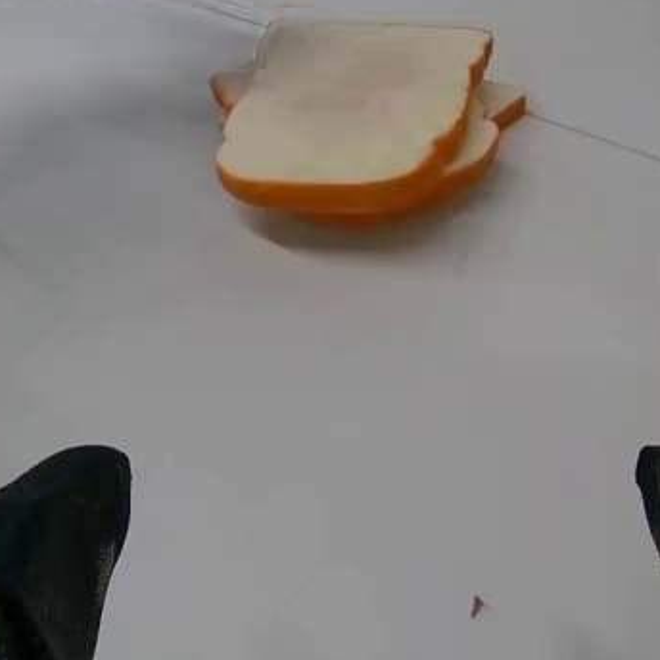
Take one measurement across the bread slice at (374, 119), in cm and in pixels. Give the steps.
Real size ≈ 11.5 cm
Endpoints: (232, 110), (468, 126)
Size in the image = √((468 - 232)² + (126 - 110)²) = 237 px
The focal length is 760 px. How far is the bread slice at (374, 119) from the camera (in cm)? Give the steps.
Depth = focal length × real size / size in the image = 760 × 11.5 / 237 = 36.9 cm
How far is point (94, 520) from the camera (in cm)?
8.9
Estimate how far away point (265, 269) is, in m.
0.325
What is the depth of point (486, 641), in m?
0.211
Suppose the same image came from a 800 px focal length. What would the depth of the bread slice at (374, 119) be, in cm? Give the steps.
Depth = focal length × real size / size in the image = 800 × 11.5 / 237 = 38.8 cm
